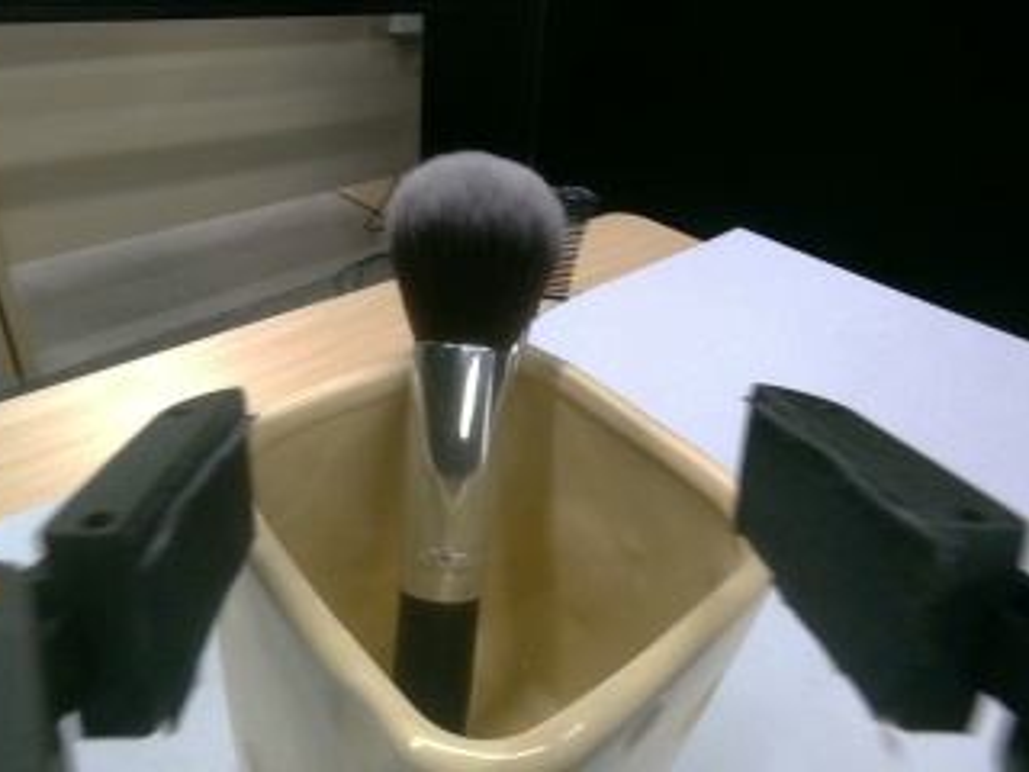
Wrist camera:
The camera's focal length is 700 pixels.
1. Give the true size of the silver ferrule along its longest axis.
5.0cm.
2. will need to grip the silver ferrule, how wide is it
1.7cm.
3. How far is the silver ferrule at (464,374) from the makeup brush at (477,213)?
3.0cm.
4. How far back from the lens is the silver ferrule?
13.2cm.
5. In this picture, how far from the camera is the makeup brush at (477,213)?
12.8cm.
